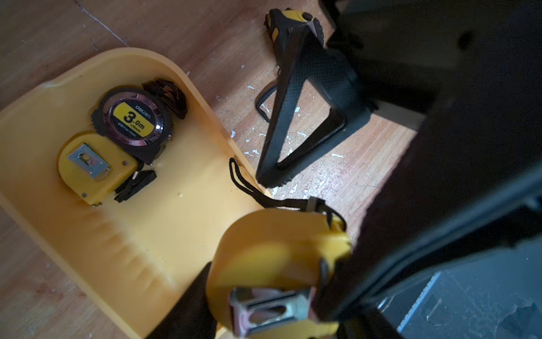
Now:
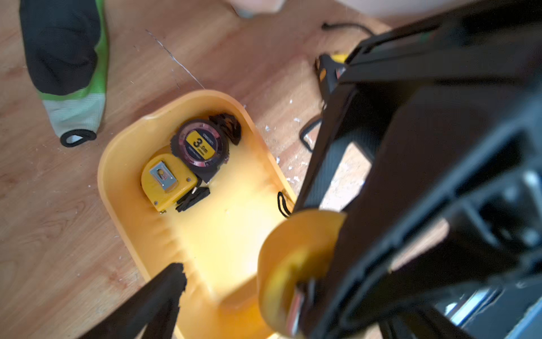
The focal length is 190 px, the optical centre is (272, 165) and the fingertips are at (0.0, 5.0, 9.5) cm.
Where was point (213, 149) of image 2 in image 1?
[151, 123]
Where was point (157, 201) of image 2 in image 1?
[86, 193]
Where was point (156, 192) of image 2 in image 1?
[83, 182]
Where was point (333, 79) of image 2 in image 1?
[286, 37]
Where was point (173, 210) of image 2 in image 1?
[112, 201]
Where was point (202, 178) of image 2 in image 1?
[143, 160]
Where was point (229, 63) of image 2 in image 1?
[162, 19]
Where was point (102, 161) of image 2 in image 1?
out of view
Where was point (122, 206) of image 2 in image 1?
[29, 205]
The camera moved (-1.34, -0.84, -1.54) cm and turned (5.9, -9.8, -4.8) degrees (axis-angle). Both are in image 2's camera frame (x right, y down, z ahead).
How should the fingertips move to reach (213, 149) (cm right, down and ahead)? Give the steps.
Same point in image 1: (151, 123)
Lens distortion: small
Corrected for the turn = (151, 123) rotated by (-5.9, 9.8, 4.8) degrees = (197, 138)
Disparity in x = 197 − 213 = -16 px
Pixels from centre = 197 − 272 = -75 px
Depth = (focal length × move right − pixels from centre × move ahead) ÷ disparity = (190 × (-1.34) − (-75) × (-1.54)) ÷ (-16) = (-254.6 − 115.5) ÷ (-16) = -370.1 ÷ (-16) = 23.1 cm
Right of the camera = (x − centre x) × depth ÷ focal length = (213 − 272) × 23.1 ÷ 190 = -7.2 cm
Down from the camera = (y − centre y) × depth ÷ focal length = (149 − 165) × 23.1 ÷ 190 = -1.9 cm
Offset = (right, down, depth) − fingertips = (-7.2, -1.9, 23.1) − (0.0, 5.0, 9.5) = (-7.2, -6.9, 13.6) cm
Would closing now pinch that exact spot? no
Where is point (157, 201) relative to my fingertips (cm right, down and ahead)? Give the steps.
Same point in image 1: (86, 193)
Lens distortion: small
Corrected for the turn = (86, 193) rotated by (-5.9, 9.8, 4.8) degrees = (137, 196)
Disparity in x = 137 − 157 = -20 px
Pixels from centre = 137 − 272 = -135 px
Depth = (focal length × move right − pixels from centre × move ahead) ÷ disparity = (190 × (-1.34) − (-135) × (-1.54)) ÷ (-20) = (-254.6 − 207.9) ÷ (-20) = -462.5 ÷ (-20) = 23.1 cm
Right of the camera ≈ -14.0 cm
Down from the camera ≈ 4.1 cm
Offset = (right, down, depth) − fingertips = (-14.0, 4.1, 23.1) − (0.0, 5.0, 9.5) = (-14.0, -0.9, 13.6) cm
Would closing now pinch that exact spot? no
